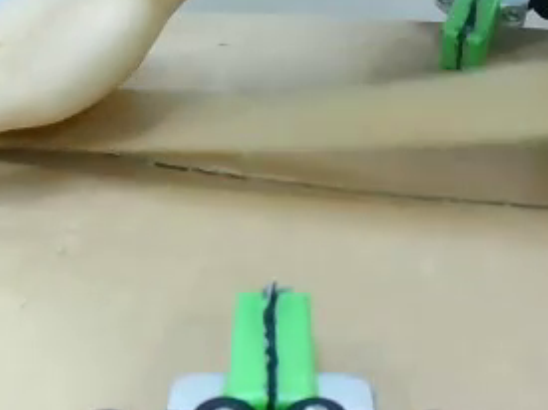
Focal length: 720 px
Distance between the spot at (533, 399) and the box located at (94, 299) please
a: 11.5 centimeters
b: 6.9 centimeters
c: 19.0 centimeters

a: 11.5 centimeters

The box located at (94, 299): more than 30 centimeters from the lens or not?
a: No
b: Yes

a: No

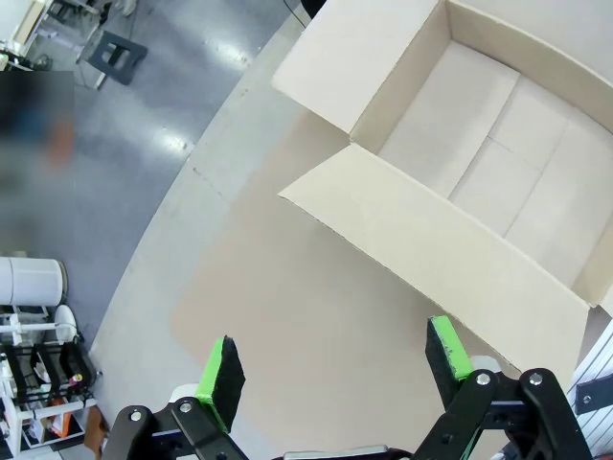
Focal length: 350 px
Distance between the box located at (479, 144) and the spot at (234, 269) please
a: 5.6 centimeters
b: 43.7 centimeters
c: 22.0 centimeters
d: 11.1 centimeters

b: 43.7 centimeters

The spot at (568, 265): more than 70 centimeters from the lens or not?
a: No
b: Yes

a: No

